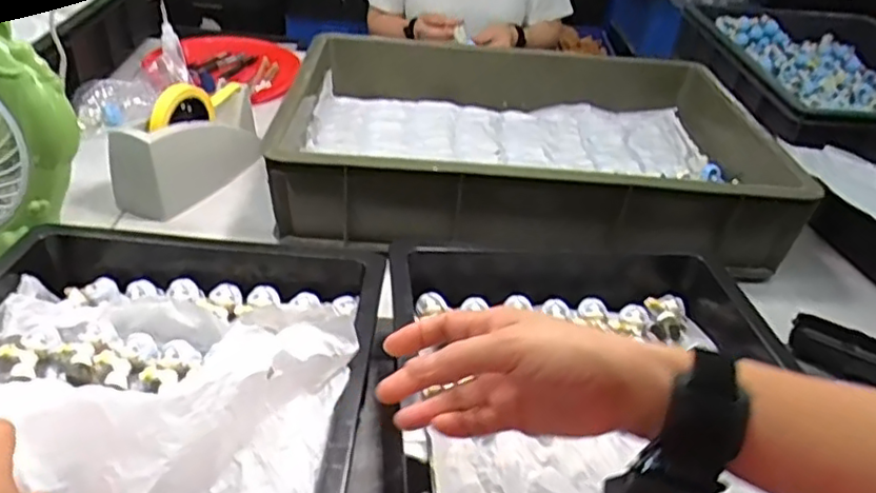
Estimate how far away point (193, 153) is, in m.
0.751
